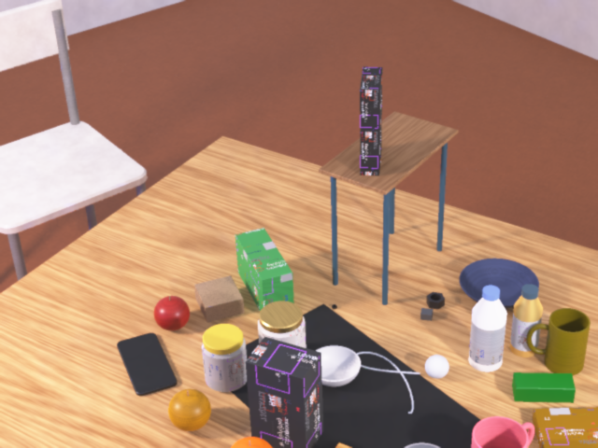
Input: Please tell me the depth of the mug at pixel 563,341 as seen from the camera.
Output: about 187 centimeters
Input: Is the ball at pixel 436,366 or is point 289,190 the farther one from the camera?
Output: point 289,190
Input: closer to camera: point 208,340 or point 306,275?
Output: point 208,340
